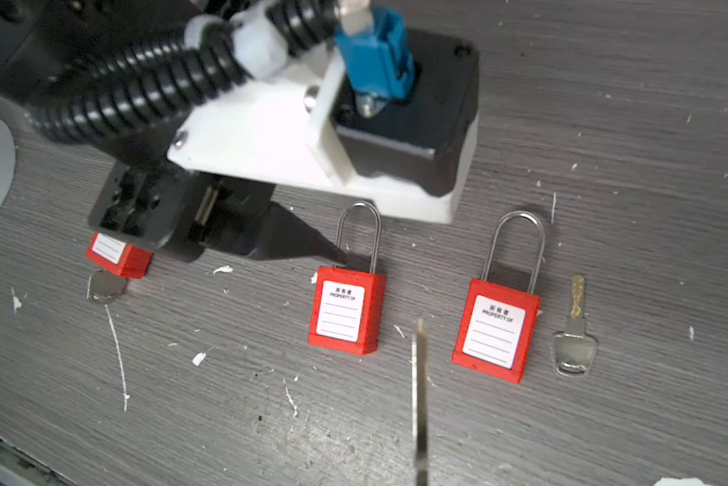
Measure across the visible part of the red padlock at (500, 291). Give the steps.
Physical size ~ 3.8 cm
Endpoints: (470, 284), (540, 302)
Apparent size = sqrt((540 - 470)**2 + (302 - 284)**2) = 72 px
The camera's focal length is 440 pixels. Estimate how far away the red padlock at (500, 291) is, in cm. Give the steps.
Depth = focal length * physical size / apparent size = 440 * 3.8 / 72 = 23.2 cm
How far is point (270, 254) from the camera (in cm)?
17.2
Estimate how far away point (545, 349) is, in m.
0.245
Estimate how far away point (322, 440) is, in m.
0.277
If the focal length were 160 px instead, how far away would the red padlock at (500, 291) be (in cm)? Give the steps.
Depth = focal length * physical size / apparent size = 160 * 3.8 / 72 = 8.4 cm
